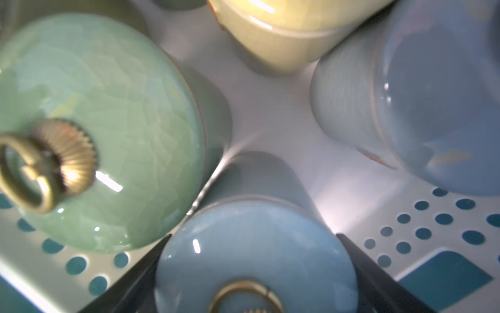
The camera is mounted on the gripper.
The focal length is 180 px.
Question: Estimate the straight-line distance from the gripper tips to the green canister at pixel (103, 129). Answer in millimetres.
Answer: 84 millimetres

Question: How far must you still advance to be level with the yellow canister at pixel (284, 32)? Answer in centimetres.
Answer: 0.8 centimetres

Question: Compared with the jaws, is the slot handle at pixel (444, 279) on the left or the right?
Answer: Right

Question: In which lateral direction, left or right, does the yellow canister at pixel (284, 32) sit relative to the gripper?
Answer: Right

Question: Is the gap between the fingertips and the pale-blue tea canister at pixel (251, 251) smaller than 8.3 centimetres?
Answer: Yep

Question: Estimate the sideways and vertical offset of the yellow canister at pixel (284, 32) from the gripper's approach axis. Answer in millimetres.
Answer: Right: 11 millimetres, up: 95 millimetres

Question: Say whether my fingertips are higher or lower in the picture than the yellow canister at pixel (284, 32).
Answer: Lower

